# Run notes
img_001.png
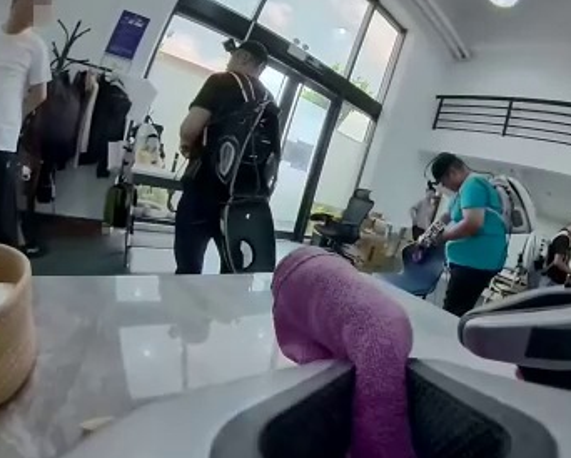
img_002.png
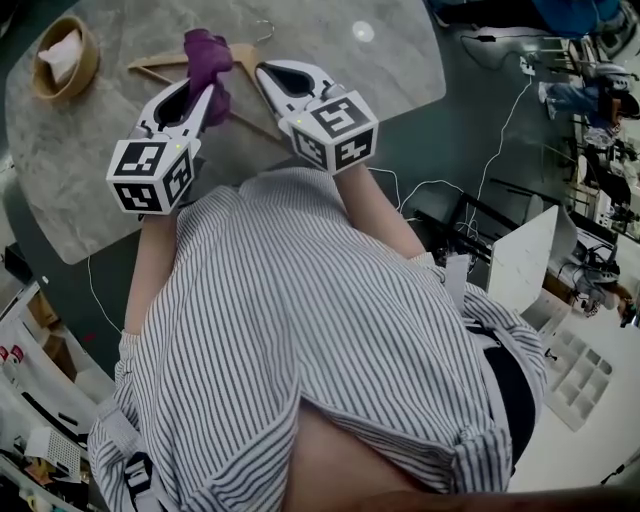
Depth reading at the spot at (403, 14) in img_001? 3.59 m
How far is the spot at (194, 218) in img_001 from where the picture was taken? 1.32 m
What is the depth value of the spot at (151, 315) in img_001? 0.40 m
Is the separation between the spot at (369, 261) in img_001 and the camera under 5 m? Yes
